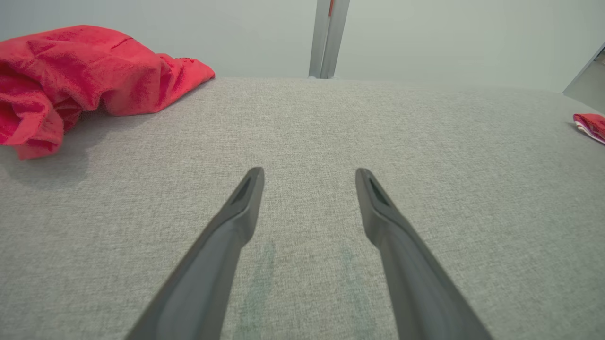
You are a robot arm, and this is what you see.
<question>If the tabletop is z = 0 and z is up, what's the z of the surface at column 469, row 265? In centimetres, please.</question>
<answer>It's 0.0 cm up.</answer>
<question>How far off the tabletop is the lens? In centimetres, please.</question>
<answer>The camera is at 13.8 cm.</answer>
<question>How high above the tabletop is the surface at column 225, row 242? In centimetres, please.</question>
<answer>It's 7.0 cm up.</answer>
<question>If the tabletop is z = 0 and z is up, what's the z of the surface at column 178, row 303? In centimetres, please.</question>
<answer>Its height is 7.4 cm.</answer>
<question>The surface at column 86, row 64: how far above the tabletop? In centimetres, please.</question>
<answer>Its height is 5.8 cm.</answer>
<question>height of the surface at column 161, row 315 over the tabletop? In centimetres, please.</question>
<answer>It's 7.5 cm up.</answer>
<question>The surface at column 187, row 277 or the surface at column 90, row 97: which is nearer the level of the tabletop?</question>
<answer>The surface at column 90, row 97 is lower.</answer>
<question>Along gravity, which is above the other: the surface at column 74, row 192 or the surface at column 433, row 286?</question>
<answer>The surface at column 433, row 286 is higher.</answer>
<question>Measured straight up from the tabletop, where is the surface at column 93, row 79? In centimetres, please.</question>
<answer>Its height is 4.8 cm.</answer>
